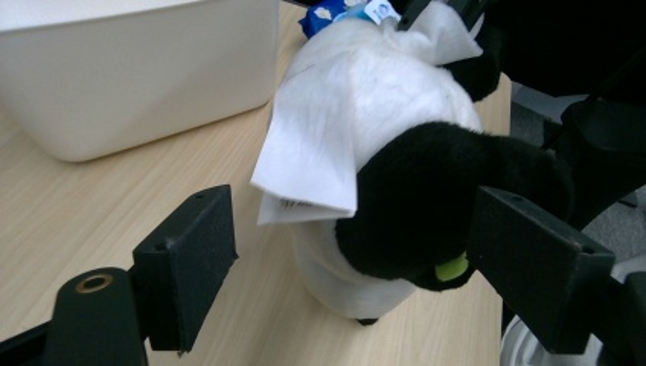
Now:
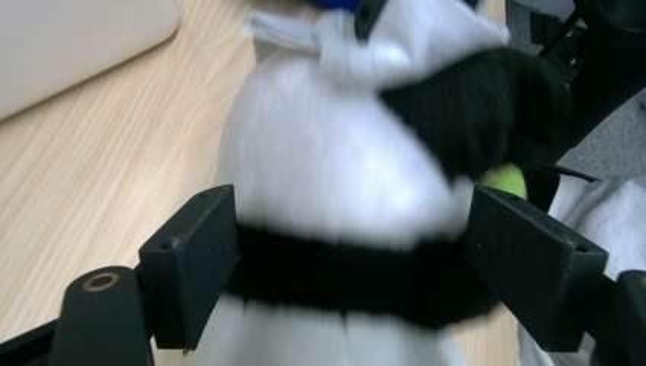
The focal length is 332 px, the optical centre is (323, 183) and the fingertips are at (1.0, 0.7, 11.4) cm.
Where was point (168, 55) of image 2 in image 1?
[259, 117]
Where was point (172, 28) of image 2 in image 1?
[267, 99]
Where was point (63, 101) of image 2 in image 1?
[184, 137]
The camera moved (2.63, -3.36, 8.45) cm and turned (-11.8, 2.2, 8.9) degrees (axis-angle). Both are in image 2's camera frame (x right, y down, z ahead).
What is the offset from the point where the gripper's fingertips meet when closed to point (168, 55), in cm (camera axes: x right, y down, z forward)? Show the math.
In image 1: (259, 117)
Lens distortion: small
Corrected for the turn = (259, 117) rotated by (11.8, -2.2, -8.9) degrees = (226, 54)
Shift in x = 226 - 168 = 58 px
Pixels from centre = 226 - 323 = -97 px
Depth = (focal length · move right - pixels from centre · move ahead) / shift = (332 · 2.63 - (-97) · 8.45) / 58 = (873.16 - (-819.65)) / 58 = 1692.81 / 58 = 29.2 cm
Right of the camera = (x - centre x) · depth / focal length = (168 - 323) · 29.2 / 332 = -13.6 cm
Down from the camera = (y - centre y) · depth / focal length = (55 - 183) · 29.2 / 332 = -11.3 cm
Offset = (right, down, depth) - fingertips = (-13.6, -11.3, 29.2) - (1.0, 0.7, 11.4) = (-14.6, -12.0, 17.8) cm
Would closing now pinch that exact spot? no
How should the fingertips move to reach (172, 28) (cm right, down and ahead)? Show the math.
In image 1: (267, 99)
Lens distortion: small
Corrected for the turn = (267, 99) rotated by (11.8, -2.2, -8.9) degrees = (230, 32)
Shift in x = 230 - 172 = 58 px
Pixels from centre = 230 - 323 = -93 px
Depth = (focal length · move right - pixels from centre · move ahead) / shift = (332 · 2.63 - (-93) · 8.45) / 58 = (873.16 - (-785.85)) / 58 = 1659.01 / 58 = 28.6 cm
Right of the camera ≈ -13.1 cm
Down from the camera ≈ -13.5 cm
Offset = (right, down, depth) - fingertips = (-13.1, -13.5, 28.6) - (1.0, 0.7, 11.4) = (-14.1, -14.2, 17.2) cm
Would closing now pinch that exact spot? no
